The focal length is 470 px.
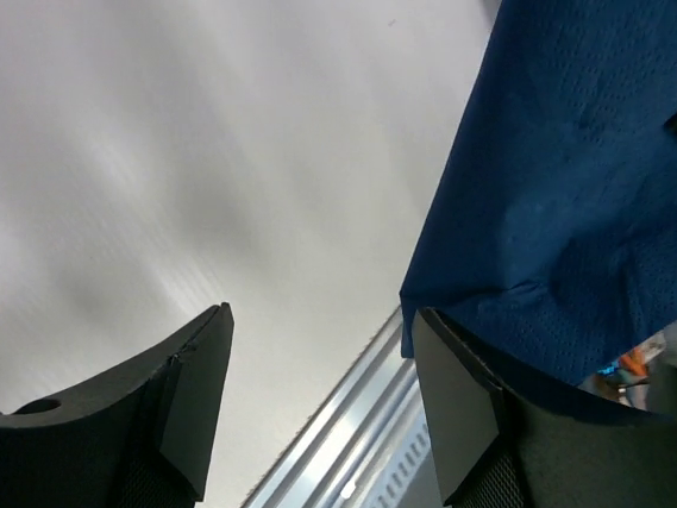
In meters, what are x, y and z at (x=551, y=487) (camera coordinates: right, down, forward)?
(0.028, 0.031, 0.061)

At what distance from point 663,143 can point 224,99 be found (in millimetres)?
250

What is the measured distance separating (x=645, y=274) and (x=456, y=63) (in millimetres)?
413

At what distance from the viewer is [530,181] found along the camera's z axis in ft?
0.457

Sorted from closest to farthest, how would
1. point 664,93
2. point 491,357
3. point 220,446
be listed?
1. point 491,357
2. point 664,93
3. point 220,446

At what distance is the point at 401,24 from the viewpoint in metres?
0.435

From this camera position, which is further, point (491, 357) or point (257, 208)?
point (257, 208)

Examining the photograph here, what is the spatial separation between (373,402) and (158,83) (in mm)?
286

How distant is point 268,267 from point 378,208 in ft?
0.413

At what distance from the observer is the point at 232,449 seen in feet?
0.981

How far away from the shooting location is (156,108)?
0.274 m

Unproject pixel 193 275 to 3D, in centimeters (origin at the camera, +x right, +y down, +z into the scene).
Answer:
(-8.9, 1.3, 28.6)

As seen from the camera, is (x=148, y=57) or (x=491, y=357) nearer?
(x=491, y=357)

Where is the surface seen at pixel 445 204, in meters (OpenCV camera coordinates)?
(0.035, -0.016, 0.154)

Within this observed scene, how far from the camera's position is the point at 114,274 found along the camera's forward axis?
0.834 ft

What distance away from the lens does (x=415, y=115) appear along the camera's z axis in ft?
1.461

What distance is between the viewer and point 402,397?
0.415m

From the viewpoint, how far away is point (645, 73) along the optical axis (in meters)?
0.123

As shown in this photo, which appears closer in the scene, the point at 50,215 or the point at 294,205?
the point at 50,215

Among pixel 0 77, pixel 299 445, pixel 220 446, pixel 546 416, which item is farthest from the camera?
pixel 299 445

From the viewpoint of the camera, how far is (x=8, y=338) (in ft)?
0.719

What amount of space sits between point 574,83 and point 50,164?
23.7 cm

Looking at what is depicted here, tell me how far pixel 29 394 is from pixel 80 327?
38mm
